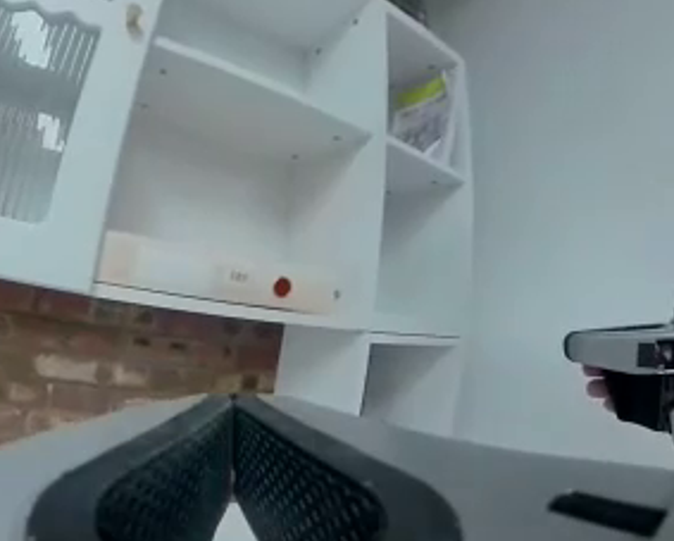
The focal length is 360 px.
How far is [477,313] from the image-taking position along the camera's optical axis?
1.10 meters

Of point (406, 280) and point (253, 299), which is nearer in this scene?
point (253, 299)

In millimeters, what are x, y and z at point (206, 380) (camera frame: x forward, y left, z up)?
(724, 267, -241)

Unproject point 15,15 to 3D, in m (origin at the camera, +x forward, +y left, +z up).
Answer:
(0.226, 0.334, 0.278)

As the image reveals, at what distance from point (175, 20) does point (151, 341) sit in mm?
672

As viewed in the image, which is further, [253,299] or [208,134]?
[208,134]

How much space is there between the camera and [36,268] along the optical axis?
0.27 m

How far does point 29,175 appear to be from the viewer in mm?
260

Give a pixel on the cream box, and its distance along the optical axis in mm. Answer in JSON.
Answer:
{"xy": [191, 268], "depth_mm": 388}

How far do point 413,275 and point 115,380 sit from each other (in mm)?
675

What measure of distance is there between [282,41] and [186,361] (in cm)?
76.5

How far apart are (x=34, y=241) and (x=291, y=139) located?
1.559ft

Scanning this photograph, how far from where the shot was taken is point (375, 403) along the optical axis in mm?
887

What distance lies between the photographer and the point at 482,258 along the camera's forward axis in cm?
110.9

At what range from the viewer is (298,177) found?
2.417 ft

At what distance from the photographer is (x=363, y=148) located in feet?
2.00

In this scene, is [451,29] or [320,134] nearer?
[320,134]

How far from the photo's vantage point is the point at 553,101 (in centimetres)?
98.9
